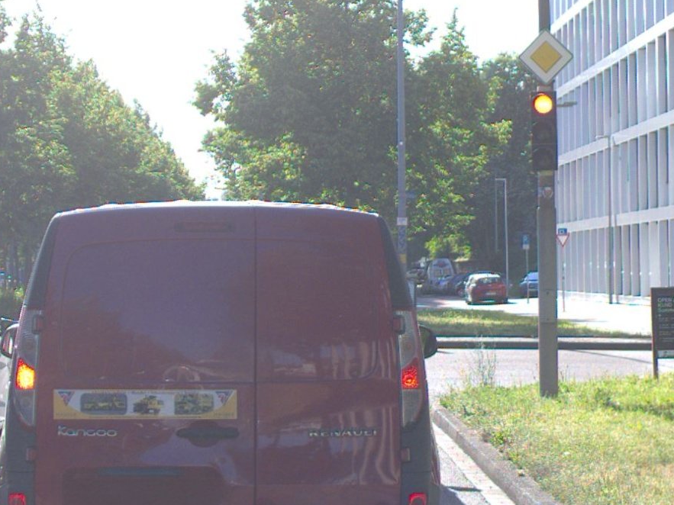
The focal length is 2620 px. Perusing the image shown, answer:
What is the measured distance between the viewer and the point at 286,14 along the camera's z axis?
71.1m

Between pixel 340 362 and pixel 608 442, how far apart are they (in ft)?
34.4

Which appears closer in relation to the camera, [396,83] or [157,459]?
[157,459]

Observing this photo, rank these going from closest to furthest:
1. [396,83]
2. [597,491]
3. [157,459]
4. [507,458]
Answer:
1. [157,459]
2. [597,491]
3. [507,458]
4. [396,83]

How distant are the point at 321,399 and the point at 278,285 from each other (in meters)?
0.46

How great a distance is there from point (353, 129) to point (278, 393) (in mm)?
60248

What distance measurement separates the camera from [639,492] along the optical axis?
51.0ft

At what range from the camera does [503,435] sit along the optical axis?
859 inches

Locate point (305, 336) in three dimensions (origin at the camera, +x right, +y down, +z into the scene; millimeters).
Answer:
(-120, 318, 9977)

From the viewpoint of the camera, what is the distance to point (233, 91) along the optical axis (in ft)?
239

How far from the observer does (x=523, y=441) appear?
2044cm

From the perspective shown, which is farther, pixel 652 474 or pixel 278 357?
pixel 652 474

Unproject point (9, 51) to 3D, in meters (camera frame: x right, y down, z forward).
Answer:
(-8.92, -5.45, 71.31)

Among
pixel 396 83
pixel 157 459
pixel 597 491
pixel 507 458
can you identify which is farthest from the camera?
pixel 396 83

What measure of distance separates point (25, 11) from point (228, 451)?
208ft

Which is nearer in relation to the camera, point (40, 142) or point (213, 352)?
point (213, 352)

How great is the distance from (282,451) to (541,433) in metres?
11.5

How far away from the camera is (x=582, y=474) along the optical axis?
686 inches

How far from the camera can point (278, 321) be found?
9.98 m

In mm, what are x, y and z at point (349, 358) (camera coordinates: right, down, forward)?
(50, 401, 10007)

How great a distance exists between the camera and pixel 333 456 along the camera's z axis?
9.97m

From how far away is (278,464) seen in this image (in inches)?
392

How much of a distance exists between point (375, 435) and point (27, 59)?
6211cm
